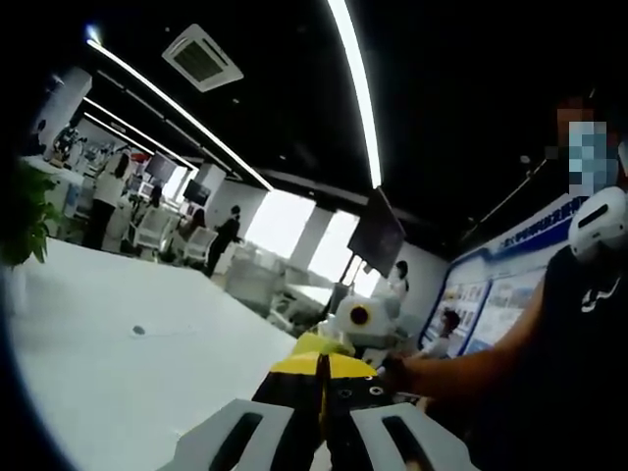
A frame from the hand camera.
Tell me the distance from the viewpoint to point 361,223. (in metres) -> 0.967
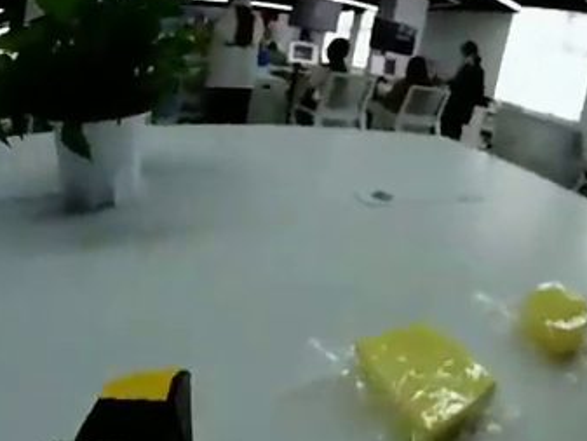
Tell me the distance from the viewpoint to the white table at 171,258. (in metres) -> 0.403
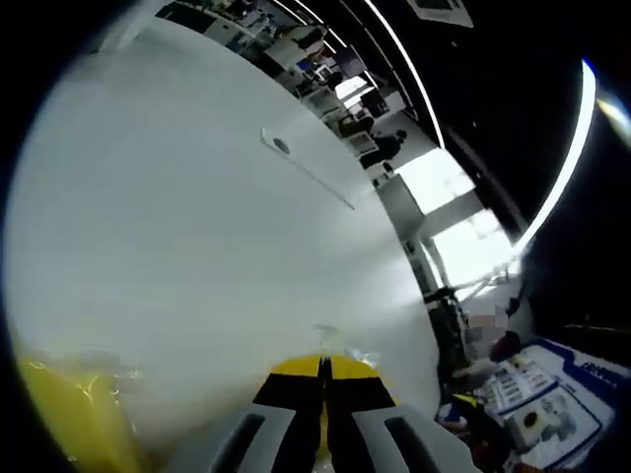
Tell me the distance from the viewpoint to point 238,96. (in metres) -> 0.288
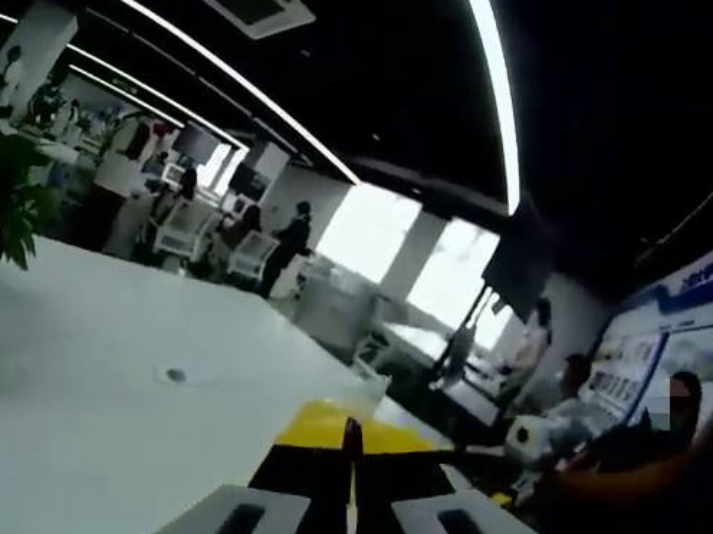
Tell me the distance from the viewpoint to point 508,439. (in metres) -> 0.328
